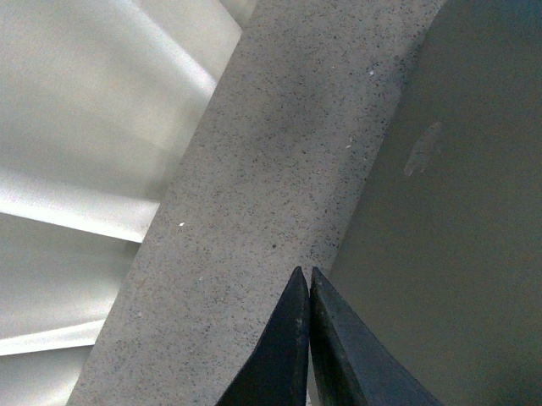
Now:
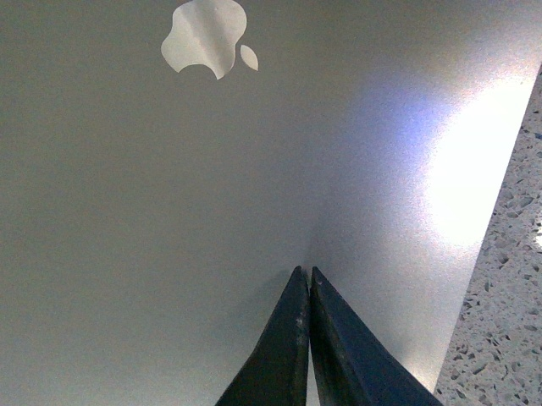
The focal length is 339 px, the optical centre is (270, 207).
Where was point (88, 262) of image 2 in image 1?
[446, 334]
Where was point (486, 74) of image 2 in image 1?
out of view
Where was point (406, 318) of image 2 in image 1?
out of view
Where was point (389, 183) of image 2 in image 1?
out of view
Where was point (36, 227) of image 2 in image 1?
[411, 311]
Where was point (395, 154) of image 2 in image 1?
out of view
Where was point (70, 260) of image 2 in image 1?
[433, 331]
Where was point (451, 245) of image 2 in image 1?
out of view
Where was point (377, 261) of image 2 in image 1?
out of view
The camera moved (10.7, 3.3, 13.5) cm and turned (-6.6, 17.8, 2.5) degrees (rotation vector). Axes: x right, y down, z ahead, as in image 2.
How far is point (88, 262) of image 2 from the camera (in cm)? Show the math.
In image 1: (446, 334)
Lens distortion: small
Without the rotation = (446, 334) rotated by (6.6, -17.8, -2.5) degrees = (328, 276)
Disparity in x = 328 − 88 = 240 px
Pixels from centre = 328 − 270 = 58 px
Depth = (focal length × move right − pixels from centre × move ahead) / disparity = (339 × 10.7 − 58 × 13.5) / 240 = (3627.3 − 783) / 240 = 2844.3 / 240 = 11.9 cm
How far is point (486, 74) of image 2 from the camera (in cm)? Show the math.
In image 1: out of view, so can't triangulate
Depth ≈ 8.9 cm
